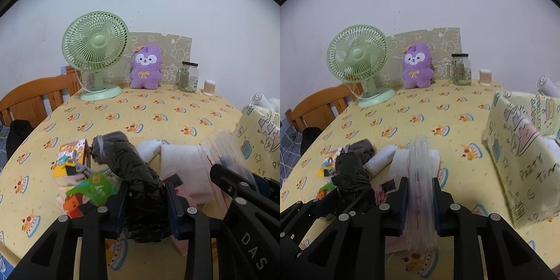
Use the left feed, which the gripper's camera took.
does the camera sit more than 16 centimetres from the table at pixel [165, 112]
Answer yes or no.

yes

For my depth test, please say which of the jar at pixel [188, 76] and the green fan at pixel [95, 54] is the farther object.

the jar

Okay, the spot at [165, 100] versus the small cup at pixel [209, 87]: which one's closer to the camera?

the spot at [165, 100]

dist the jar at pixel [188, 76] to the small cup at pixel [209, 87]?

115 millimetres

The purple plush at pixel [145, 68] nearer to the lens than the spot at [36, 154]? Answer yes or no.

no

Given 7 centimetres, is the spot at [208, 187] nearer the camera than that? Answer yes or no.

no

